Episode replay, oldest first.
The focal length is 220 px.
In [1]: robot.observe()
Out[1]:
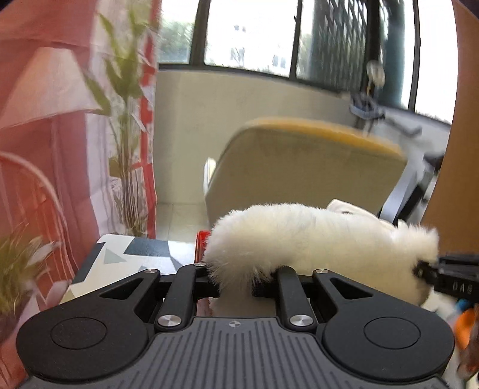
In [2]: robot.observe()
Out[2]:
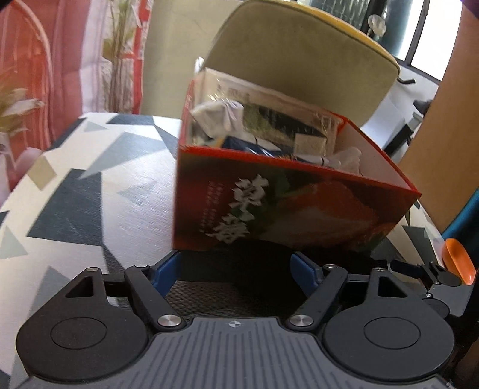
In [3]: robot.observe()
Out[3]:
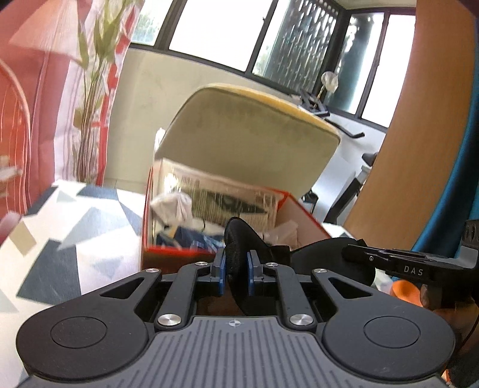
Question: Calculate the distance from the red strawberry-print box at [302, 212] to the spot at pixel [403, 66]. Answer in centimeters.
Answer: 172 cm

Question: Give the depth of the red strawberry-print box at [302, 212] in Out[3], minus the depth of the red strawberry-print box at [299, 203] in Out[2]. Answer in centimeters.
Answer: 24 cm

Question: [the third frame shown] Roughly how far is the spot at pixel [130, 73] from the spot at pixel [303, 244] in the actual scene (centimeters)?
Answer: 154 cm

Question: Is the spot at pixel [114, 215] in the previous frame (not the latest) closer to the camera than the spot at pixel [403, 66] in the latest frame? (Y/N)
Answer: Y

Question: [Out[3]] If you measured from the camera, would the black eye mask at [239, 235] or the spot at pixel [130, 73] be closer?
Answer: The black eye mask at [239, 235]

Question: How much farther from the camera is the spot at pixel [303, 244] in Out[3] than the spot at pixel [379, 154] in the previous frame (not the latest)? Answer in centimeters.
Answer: 11 cm

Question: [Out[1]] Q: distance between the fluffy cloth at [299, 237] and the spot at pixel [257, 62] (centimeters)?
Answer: 172 cm

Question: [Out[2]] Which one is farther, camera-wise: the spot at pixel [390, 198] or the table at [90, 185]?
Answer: The table at [90, 185]

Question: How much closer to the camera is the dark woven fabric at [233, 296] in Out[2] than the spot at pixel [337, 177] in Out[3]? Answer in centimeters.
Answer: 120 cm

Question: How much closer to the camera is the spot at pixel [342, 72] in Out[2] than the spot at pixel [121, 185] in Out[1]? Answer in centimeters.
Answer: 21 cm

